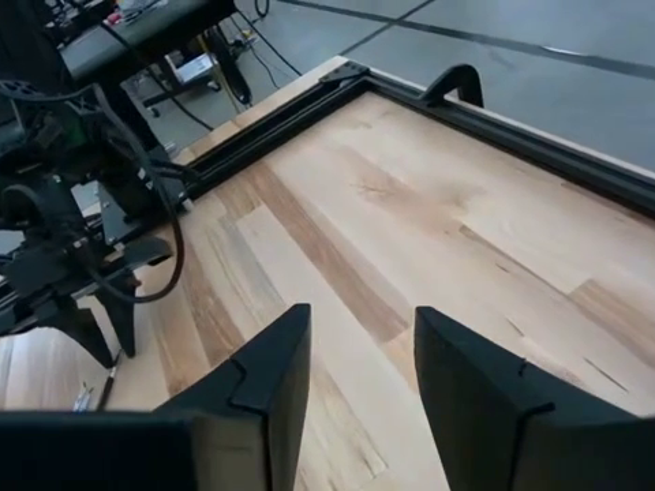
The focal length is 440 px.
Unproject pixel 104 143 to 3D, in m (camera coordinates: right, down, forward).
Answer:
(-0.260, -0.119, 0.511)

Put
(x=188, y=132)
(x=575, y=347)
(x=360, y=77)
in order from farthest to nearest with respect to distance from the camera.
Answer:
(x=188, y=132), (x=360, y=77), (x=575, y=347)

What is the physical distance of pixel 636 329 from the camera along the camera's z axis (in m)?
0.292

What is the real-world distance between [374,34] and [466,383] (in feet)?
11.062

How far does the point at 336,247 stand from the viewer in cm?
45.0

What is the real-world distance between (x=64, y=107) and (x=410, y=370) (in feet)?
1.346

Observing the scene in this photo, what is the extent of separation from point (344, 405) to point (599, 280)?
208 mm

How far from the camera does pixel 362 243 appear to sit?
44.1 centimetres

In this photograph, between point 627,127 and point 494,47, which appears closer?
point 627,127

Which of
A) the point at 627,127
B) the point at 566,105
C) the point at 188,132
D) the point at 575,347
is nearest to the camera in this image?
the point at 575,347

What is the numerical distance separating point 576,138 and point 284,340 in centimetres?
193.4

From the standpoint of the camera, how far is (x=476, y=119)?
497mm

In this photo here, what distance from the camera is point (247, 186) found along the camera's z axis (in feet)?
1.955

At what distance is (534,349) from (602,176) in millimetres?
171

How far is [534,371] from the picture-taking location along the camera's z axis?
0.232ft

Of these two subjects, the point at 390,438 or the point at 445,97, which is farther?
the point at 445,97

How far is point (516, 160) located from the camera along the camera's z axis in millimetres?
444

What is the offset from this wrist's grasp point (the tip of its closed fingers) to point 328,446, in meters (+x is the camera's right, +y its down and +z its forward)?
(-0.008, 0.123, 0.201)

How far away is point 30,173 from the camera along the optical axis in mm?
417

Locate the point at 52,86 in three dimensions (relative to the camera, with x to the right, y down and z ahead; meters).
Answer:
(-0.279, -0.161, 0.443)

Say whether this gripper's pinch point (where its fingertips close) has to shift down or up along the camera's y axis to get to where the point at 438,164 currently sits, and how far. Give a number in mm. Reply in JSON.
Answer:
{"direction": "up", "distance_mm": 107}

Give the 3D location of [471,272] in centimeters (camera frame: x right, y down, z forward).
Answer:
(12.0, 2.2, 37.0)

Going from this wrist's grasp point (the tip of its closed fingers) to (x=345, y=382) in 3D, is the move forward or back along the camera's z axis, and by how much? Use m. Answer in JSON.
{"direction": "forward", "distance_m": 0.231}

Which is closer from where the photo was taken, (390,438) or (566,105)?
(390,438)

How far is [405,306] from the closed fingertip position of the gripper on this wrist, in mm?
269

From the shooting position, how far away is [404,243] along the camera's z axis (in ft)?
1.377

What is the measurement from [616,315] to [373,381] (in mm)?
174
